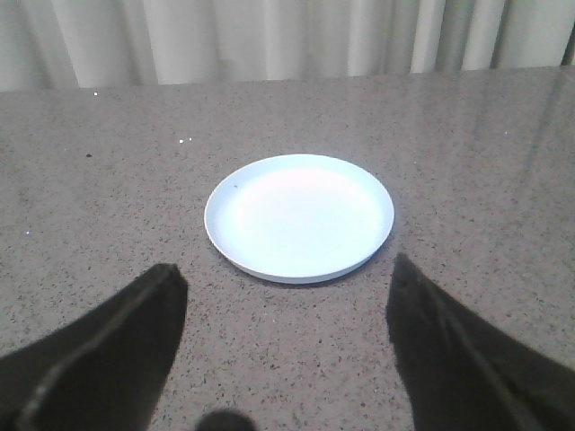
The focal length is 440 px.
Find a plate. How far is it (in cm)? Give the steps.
Location: (296, 219)
Endpoints: (204, 219), (393, 219)
Apparent size = 393 - 204 = 189 px
Real size ~ 17.9 cm
Distance = focal length * real size / apparent size = 440 * 17.9 / 189 = 41.7 cm
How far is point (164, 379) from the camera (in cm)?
10.1
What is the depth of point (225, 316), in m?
0.36
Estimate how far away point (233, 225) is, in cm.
44.1
